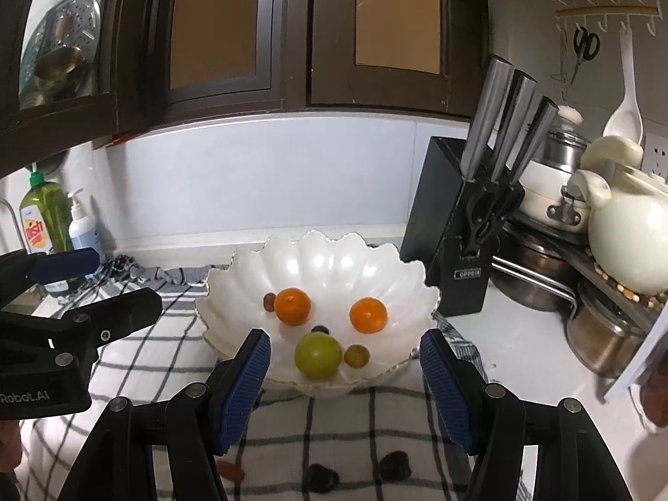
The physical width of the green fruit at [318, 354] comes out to 4.7 centimeters.
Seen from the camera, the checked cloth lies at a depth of 23.1 centimeters.
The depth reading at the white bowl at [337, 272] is 43.3 centimeters.
